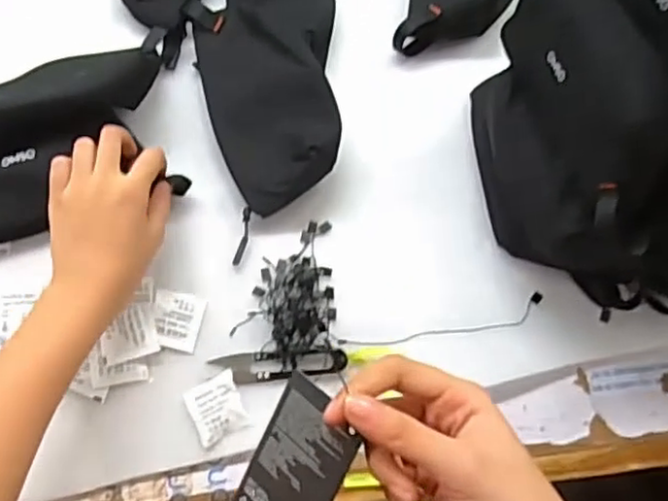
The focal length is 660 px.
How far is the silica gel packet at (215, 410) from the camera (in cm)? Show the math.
Endpoints: (198, 385), (220, 442)
Actual span ≈ 4.4 cm
Span in pixels = √((220 - 198)² + (442 - 385)²) = 61 px
Depth = focal length × actual span / span in pixels = 660 × 4.4 / 61 = 47.6 cm
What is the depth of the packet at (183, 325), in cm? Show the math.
Endpoints: (185, 293), (170, 349)
Actual span ≈ 4.5 cm
Span in pixels = √((185 - 170)² + (349 - 293)²) = 58 px
Depth = focal length × actual span / span in pixels = 660 × 4.5 / 58 = 51.2 cm
